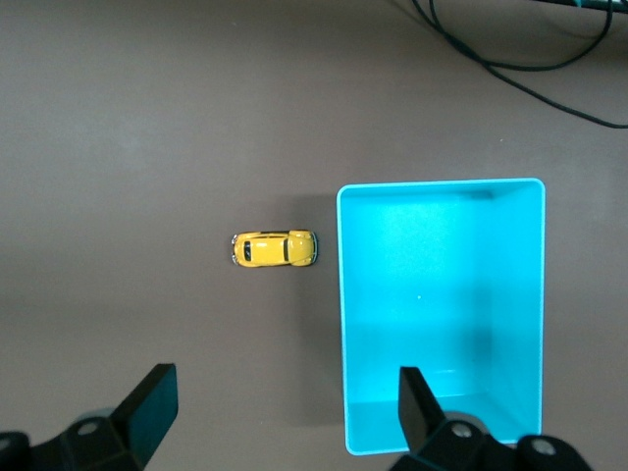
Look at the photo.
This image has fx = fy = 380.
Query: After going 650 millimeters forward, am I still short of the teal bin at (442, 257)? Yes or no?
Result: no
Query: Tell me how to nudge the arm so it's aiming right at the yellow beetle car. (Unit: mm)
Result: left: 30 millimeters / up: 9 millimeters
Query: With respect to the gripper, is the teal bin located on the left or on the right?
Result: right
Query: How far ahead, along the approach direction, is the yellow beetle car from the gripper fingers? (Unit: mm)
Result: 325 millimeters
